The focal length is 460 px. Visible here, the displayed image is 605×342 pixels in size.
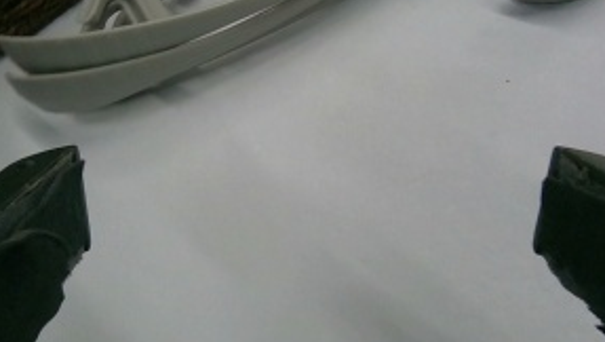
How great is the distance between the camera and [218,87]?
222mm

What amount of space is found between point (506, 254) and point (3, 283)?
0.152 meters

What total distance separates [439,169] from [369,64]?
6.3cm

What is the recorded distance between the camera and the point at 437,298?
6.27 inches

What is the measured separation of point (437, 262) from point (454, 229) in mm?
14

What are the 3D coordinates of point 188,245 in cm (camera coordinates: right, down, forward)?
(-4.5, 2.9, 18.0)

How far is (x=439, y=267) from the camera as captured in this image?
16.5 centimetres

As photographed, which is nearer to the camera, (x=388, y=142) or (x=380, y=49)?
(x=388, y=142)

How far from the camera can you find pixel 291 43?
0.230 meters

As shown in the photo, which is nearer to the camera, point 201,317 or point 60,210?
point 60,210

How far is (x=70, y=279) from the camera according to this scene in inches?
7.04

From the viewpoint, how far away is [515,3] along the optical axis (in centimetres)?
22.3

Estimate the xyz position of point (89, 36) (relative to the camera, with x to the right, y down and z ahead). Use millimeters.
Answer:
(-90, -57, 184)

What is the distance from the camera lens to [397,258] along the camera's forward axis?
16.8cm

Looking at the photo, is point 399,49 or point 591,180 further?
point 399,49

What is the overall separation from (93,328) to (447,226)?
0.135 m

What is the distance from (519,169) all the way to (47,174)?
163 mm

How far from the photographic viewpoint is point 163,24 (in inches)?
7.46

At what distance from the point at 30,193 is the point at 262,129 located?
140 mm

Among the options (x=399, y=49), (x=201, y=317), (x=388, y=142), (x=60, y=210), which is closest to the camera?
(x=60, y=210)

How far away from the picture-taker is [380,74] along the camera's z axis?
0.212 metres

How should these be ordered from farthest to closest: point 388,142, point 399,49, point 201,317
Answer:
point 399,49, point 388,142, point 201,317

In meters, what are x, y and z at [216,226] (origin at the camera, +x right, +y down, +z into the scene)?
(-0.035, 0.022, 0.183)
